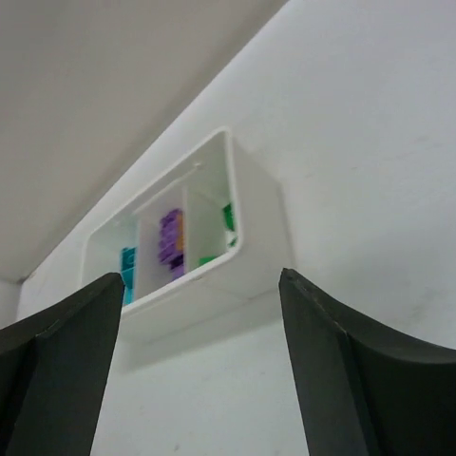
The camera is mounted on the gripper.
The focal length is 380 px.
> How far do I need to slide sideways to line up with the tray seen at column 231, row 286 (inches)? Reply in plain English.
Close to 0.8 inches to the right.
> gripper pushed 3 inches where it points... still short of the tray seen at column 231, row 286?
yes
